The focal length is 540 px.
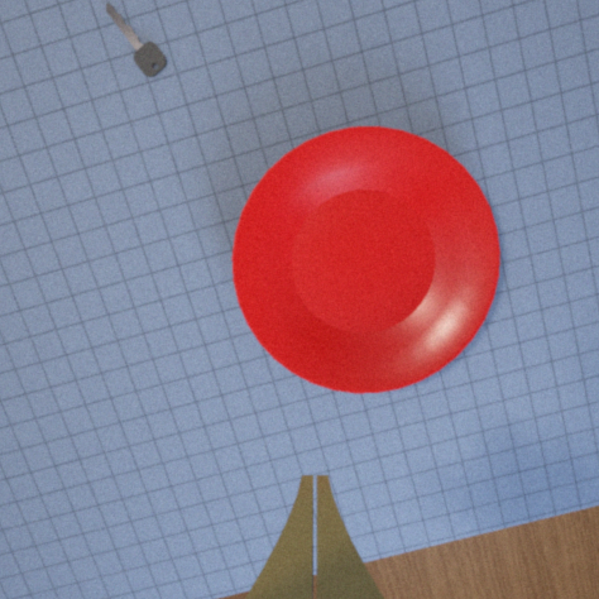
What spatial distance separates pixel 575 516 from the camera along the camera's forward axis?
4.222 feet

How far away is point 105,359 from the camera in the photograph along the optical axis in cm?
40.6

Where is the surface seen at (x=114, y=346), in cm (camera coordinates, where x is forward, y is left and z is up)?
(40.4, 13.7, -3.5)

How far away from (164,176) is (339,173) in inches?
4.78

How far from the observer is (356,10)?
1.174 feet

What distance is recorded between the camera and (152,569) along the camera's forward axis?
0.436m

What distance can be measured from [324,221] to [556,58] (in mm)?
188

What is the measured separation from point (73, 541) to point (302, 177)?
339 mm

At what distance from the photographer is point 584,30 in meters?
0.354

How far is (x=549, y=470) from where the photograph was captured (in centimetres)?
40.9

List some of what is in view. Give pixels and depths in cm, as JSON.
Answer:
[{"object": "key", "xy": [144, 51], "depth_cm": 36.5}, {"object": "plate", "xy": [365, 259], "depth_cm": 38.2}]

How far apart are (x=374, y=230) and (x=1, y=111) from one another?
26.7 cm

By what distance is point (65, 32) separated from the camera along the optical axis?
1.205ft

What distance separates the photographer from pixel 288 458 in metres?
0.415

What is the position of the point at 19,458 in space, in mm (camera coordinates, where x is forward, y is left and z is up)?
(423, 217, -123)
